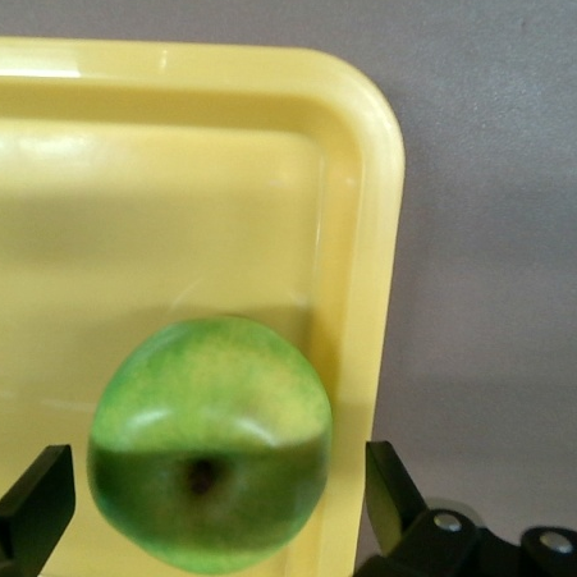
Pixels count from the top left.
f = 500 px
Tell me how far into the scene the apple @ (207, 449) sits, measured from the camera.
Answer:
~13.7 cm
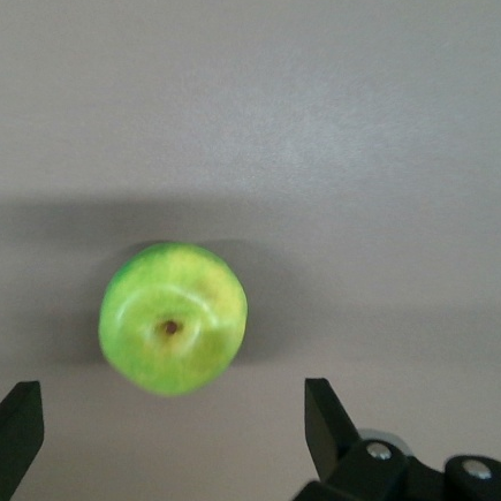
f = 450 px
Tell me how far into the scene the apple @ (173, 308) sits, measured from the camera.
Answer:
~22.4 cm
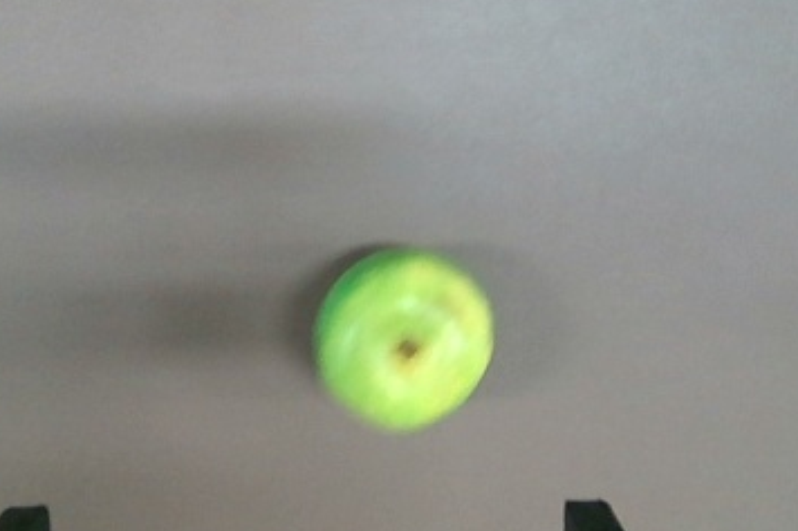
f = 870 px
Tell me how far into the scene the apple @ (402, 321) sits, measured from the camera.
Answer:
~38.2 cm
